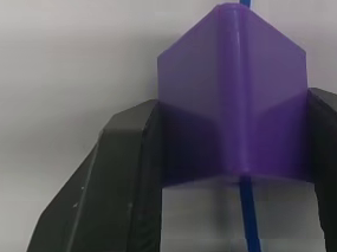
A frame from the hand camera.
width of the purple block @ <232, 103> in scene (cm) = 3.0
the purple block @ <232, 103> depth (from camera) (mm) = 77
